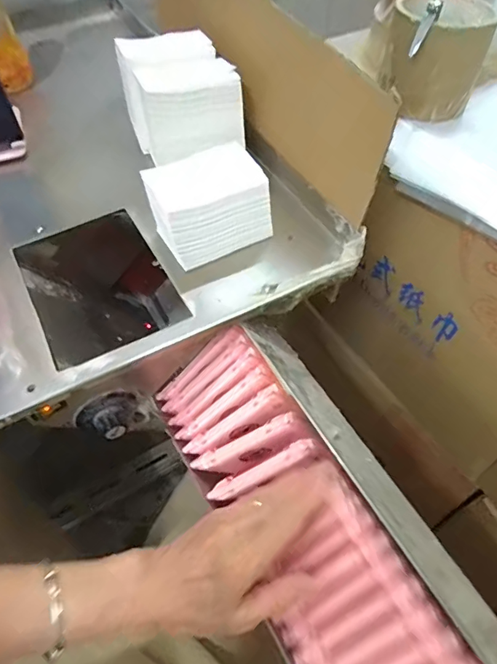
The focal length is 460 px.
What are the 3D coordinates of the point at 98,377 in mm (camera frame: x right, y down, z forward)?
(-129, 39, 394)

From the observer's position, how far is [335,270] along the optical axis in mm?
456

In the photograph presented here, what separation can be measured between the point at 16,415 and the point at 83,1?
73.4cm

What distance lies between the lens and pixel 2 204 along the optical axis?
0.543m

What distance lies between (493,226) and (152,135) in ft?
1.228

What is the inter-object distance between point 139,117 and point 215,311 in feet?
0.816

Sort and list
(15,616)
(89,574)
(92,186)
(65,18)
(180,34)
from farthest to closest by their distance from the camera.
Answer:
(65,18) → (92,186) → (180,34) → (89,574) → (15,616)

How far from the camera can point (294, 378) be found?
42.7 centimetres

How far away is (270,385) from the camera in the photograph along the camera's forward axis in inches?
16.29

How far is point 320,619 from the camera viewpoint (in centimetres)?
35.0

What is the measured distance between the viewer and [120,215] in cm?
51.5

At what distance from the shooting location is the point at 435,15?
1.400 feet

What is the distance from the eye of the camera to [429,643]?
0.308m

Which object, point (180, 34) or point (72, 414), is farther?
point (180, 34)

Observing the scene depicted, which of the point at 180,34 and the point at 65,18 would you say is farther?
the point at 65,18

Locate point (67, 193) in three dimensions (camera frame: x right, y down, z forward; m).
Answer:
(-0.234, -0.179, 0.594)

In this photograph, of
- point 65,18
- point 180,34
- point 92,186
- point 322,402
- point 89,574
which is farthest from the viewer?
point 65,18

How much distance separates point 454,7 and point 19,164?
19.99 inches

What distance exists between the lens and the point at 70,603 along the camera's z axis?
12.09 inches

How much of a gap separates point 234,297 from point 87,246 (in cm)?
19.6

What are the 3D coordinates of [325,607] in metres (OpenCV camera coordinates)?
(0.058, 0.209, 0.350)

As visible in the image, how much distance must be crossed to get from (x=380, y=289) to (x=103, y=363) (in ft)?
1.310
